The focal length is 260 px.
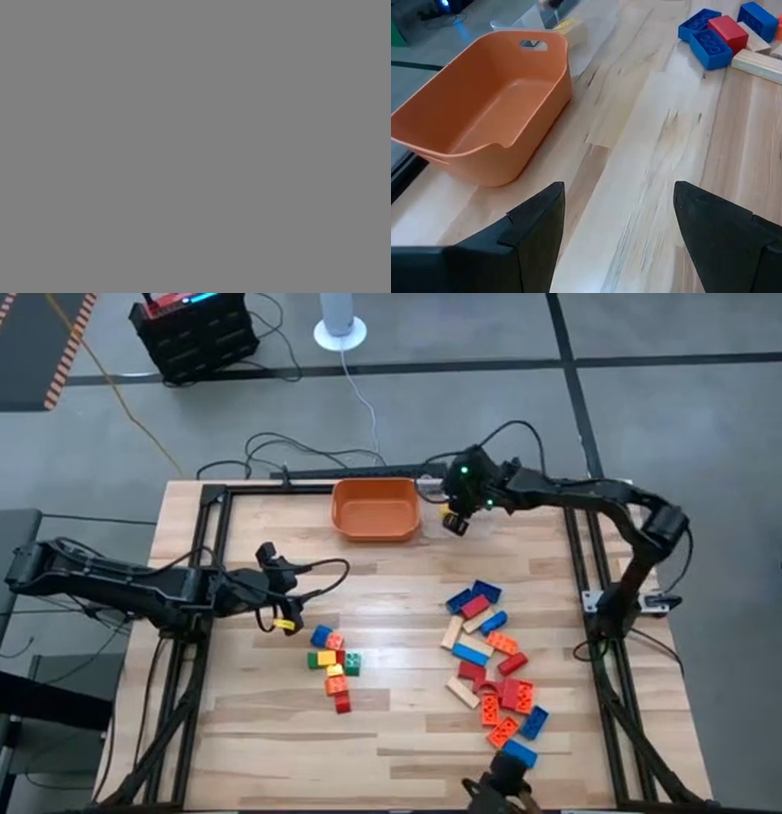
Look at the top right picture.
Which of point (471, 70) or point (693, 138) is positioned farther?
point (471, 70)

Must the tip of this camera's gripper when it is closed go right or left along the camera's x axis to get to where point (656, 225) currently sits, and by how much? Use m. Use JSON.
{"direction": "right", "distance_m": 0.051}

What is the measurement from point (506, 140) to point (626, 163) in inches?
6.27

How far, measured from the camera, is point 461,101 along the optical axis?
0.36m

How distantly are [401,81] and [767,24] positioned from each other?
8.574 feet

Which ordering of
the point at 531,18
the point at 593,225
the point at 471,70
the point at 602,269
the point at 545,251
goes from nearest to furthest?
the point at 545,251
the point at 602,269
the point at 593,225
the point at 471,70
the point at 531,18

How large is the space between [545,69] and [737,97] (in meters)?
0.25

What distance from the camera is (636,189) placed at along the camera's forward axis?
265 mm

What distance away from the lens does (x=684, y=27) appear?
1.293ft

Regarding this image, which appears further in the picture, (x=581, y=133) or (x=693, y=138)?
(x=581, y=133)

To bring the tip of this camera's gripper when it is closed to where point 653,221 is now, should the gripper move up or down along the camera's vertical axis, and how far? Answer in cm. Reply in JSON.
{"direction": "down", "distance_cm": 4.9}

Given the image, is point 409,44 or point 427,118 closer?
point 427,118

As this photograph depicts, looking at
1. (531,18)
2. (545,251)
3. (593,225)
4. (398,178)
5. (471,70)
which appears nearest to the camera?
(545,251)

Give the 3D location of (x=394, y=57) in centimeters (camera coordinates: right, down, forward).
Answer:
(-182.2, -84.8, 254.8)

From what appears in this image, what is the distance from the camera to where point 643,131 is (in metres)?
0.31

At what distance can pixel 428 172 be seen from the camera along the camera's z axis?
0.34 metres

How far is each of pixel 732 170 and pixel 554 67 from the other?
25.3 cm

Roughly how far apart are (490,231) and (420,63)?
110.41 inches

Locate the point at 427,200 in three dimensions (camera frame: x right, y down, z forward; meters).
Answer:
(-0.184, 0.063, 0.310)

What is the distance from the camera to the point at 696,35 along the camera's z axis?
0.38 meters

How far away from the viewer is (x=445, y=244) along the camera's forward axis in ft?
0.89

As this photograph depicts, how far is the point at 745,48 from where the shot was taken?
1.161ft

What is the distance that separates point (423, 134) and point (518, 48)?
165mm

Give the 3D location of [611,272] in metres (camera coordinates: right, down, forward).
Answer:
(0.021, 0.107, 0.221)

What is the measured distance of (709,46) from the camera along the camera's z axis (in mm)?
350

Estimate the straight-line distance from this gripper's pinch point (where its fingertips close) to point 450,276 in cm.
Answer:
7.9

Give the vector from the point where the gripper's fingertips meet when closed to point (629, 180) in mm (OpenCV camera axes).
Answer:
(31, 15, 163)
